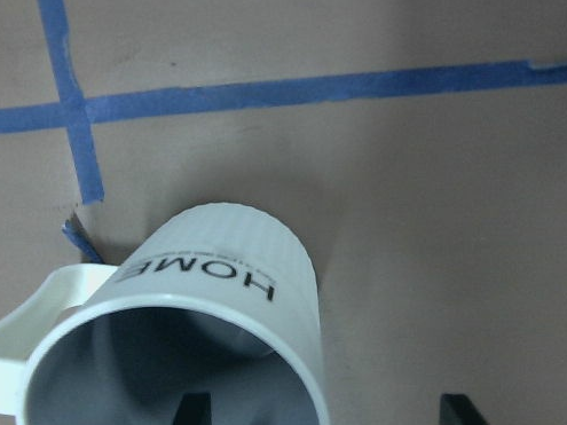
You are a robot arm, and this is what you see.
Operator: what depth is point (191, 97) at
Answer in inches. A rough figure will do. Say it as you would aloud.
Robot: eight inches
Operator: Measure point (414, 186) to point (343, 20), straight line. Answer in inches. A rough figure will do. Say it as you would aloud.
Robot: three inches
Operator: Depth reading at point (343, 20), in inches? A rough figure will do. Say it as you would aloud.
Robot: eight inches
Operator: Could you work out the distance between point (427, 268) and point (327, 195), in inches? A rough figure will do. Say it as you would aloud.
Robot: two inches
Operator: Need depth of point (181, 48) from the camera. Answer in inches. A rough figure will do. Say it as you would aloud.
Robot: eight inches
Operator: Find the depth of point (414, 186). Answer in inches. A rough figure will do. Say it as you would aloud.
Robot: eight inches
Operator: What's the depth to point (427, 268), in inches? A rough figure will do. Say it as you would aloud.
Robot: nine inches
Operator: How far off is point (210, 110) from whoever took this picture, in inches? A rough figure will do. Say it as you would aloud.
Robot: eight inches
